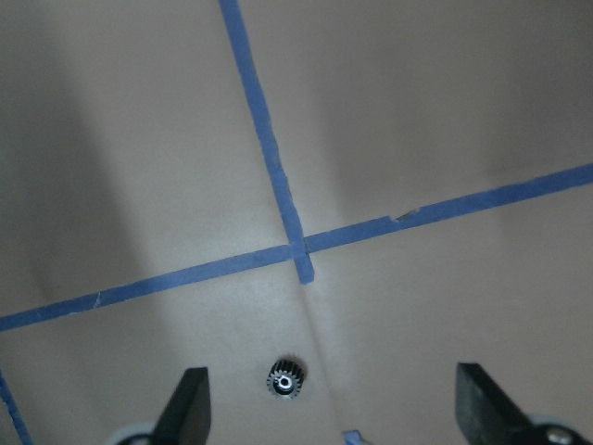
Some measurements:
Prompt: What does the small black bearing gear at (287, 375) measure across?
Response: 0.021 metres

